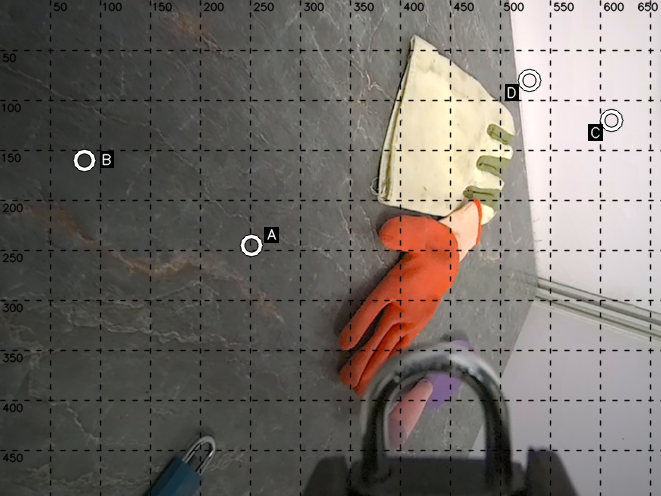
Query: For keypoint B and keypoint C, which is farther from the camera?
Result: Keypoint C
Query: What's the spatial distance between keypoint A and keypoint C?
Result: 507 mm
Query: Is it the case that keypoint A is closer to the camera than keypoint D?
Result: Yes
